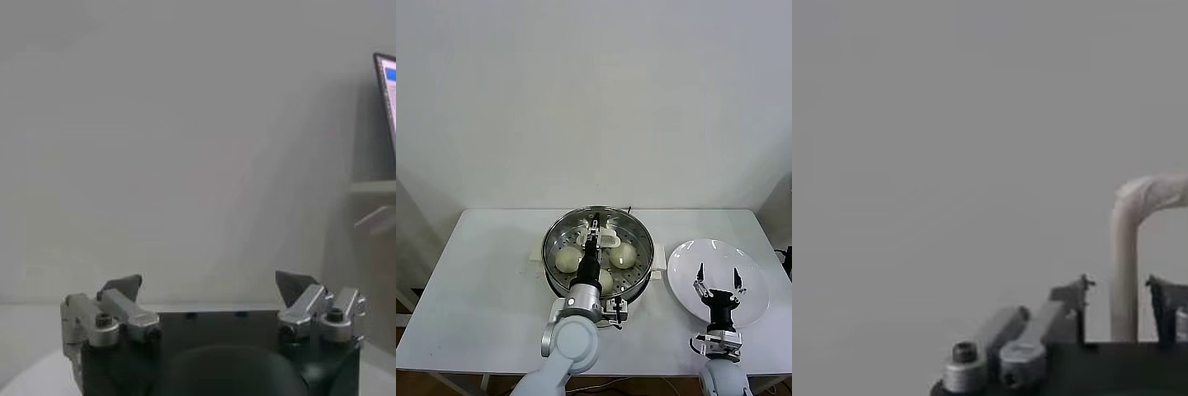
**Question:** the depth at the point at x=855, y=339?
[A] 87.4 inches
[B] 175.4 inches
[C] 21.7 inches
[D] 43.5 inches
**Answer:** [C] 21.7 inches

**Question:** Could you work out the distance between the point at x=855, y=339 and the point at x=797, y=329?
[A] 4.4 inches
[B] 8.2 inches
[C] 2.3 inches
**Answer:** [C] 2.3 inches

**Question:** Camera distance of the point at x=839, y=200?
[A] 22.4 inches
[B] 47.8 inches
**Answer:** [A] 22.4 inches

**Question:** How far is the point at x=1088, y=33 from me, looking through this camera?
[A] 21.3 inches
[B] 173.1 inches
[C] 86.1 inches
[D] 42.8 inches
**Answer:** [A] 21.3 inches

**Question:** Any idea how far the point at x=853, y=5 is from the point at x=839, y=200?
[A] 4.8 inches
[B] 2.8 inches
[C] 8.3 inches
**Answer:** [C] 8.3 inches

